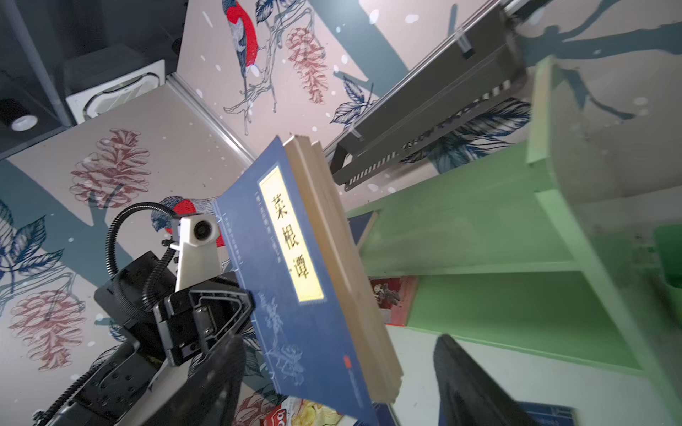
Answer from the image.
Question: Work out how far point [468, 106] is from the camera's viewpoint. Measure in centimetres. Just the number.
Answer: 35.8

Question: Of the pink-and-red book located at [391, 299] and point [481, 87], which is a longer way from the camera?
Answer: pink-and-red book located at [391, 299]

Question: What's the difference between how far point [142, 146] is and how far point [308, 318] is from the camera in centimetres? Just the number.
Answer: 55.5

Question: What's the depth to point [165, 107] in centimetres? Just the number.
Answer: 80.0

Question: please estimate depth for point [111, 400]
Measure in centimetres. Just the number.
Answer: 27.9

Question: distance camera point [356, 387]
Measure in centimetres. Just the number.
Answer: 15.8

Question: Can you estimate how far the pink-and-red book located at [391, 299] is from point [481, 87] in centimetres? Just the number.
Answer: 38.7

